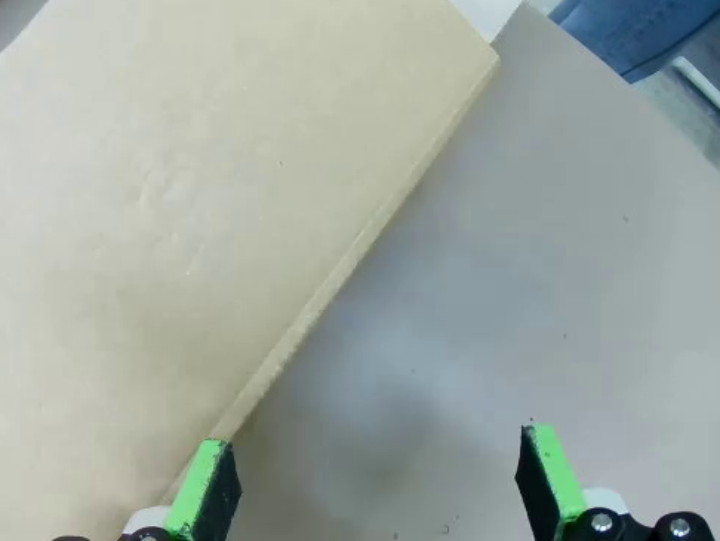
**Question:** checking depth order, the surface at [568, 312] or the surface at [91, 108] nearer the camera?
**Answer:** The surface at [91, 108].

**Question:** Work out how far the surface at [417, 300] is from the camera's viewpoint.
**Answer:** 269 millimetres.

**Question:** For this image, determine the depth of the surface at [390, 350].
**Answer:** 262 millimetres.

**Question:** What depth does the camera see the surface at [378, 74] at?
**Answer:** 159 millimetres.

